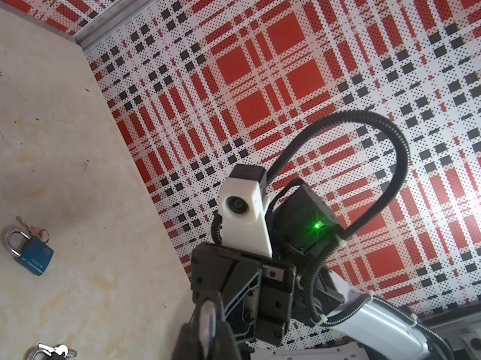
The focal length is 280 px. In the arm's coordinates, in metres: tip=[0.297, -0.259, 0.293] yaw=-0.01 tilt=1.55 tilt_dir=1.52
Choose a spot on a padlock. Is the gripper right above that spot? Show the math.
Padlock: pixel (33, 257)
Spot straight below the gripper: left of the picture
Error right in the picture ≈ 0.025 m
Error up in the picture ≈ 0.206 m
Picture right, in the arm's axes = (cos(yaw), sin(yaw)) = (cos(-0.01), sin(-0.01)) = (1.000, -0.010)
Picture up, in the arm's axes = (-sin(yaw), cos(yaw)) = (0.010, 1.000)
Move = error right × picture right + error up × picture up = 0.025 × (1.000, -0.010) + 0.206 × (0.010, 1.000) = (0.027, 0.206) m
Target = tip + move = (0.297, -0.259) + (0.027, 0.206) = (0.324, -0.053) m
Distance to move = √(0.027² + 0.206²) = 0.208 m
Lined up (within 0.02 m)? 0.208 ≥ 0.02, so no
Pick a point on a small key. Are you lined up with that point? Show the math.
Small key: pixel (39, 233)
Spot straight below the gripper: left of the picture
Error right in the picture ≈ 0.016 m
Error up in the picture ≈ 0.248 m
Picture right, in the arm's axes = (cos(yaw), sin(yaw)) = (cos(-0.01), sin(-0.01)) = (1.000, -0.010)
Picture up, in the arm's axes = (-sin(yaw), cos(yaw)) = (0.010, 1.000)
Move = error right × picture right + error up × picture up = 0.016 × (1.000, -0.010) + 0.248 × (0.010, 1.000) = (0.018, 0.248) m
Target = tip + move = (0.297, -0.259) + (0.018, 0.248) = (0.315, -0.011) m
Distance to move = √(0.018² + 0.248²) = 0.249 m
Lined up (within 0.02 m)? 0.249 ≥ 0.02, so no
